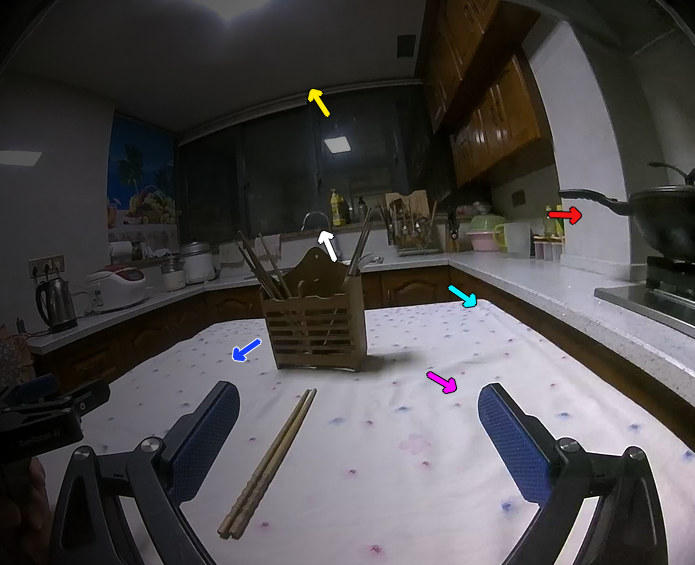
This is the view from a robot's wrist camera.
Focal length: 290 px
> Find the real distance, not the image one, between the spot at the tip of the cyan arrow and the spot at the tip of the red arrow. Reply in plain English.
Just about 0.482 m.
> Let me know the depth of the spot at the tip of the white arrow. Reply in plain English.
Somewhere near 1.975 m.
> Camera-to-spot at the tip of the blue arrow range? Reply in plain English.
0.506 m.
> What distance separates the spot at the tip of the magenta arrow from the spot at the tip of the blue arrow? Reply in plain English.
Just about 0.394 m.
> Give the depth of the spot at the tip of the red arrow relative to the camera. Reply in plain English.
Its depth is about 0.657 m.
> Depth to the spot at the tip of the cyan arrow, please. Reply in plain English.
Somewhere near 0.661 m.
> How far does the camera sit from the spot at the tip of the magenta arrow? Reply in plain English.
I'd say 0.305 m.
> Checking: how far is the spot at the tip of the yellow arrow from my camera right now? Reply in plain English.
Roughly 1.988 m from the viewpoint.
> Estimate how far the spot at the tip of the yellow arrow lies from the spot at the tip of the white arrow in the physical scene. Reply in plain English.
1.253 m or so.
